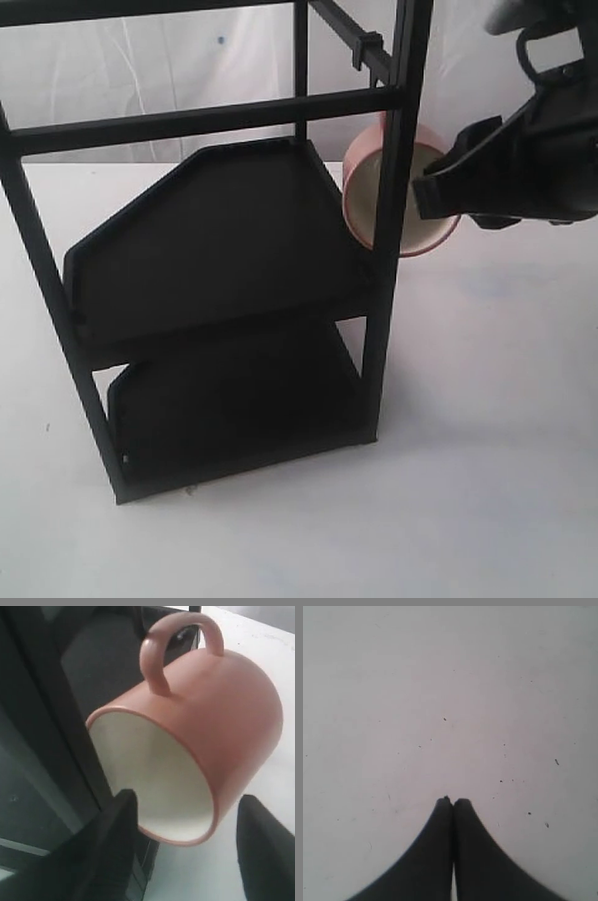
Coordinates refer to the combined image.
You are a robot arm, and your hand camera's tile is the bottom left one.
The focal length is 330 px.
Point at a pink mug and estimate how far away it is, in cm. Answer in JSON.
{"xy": [210, 724], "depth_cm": 15.7}
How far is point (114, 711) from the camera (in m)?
0.159
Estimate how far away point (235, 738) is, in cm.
16.4
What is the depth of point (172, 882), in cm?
34.7
